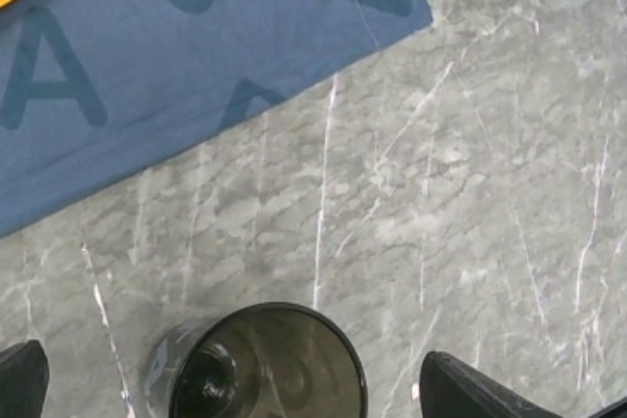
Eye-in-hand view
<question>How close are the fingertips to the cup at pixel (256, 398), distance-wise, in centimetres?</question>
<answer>About 19.7 centimetres straight-line.</answer>
